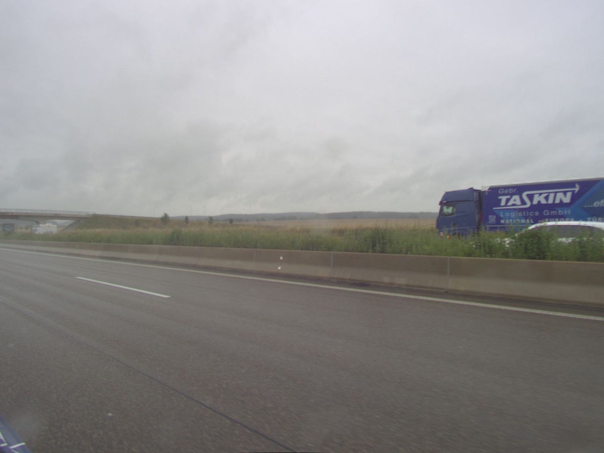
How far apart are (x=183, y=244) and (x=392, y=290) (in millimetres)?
11241

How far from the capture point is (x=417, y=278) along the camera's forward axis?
982 cm

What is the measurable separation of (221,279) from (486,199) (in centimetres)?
1785

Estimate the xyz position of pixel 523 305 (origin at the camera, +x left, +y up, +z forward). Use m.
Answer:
(-4.68, -1.62, 8.21)

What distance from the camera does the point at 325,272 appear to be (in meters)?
11.7

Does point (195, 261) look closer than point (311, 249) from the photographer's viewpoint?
No

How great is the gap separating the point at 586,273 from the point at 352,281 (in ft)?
17.3

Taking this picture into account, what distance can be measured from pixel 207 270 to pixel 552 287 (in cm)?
1167

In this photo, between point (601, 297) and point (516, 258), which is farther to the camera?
point (516, 258)

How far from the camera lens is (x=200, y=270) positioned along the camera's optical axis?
14.2m

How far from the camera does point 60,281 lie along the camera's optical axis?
11.1 meters

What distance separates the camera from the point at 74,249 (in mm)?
26229

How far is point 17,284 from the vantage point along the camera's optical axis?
426 inches

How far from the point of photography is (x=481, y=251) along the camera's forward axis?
9332 mm

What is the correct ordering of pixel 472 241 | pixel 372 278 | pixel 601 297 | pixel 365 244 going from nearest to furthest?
pixel 601 297 < pixel 472 241 < pixel 372 278 < pixel 365 244

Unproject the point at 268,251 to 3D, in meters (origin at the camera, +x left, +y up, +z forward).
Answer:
(1.23, -0.87, 13.47)

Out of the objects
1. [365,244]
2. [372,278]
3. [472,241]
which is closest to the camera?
[472,241]

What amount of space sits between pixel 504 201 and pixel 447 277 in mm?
15639

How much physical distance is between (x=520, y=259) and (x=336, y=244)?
16.9 ft

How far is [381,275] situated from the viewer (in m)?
10.4

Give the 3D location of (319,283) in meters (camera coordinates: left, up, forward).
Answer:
(-0.54, -1.71, 11.65)

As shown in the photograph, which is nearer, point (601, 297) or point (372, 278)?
point (601, 297)

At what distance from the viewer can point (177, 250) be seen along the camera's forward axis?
1726cm
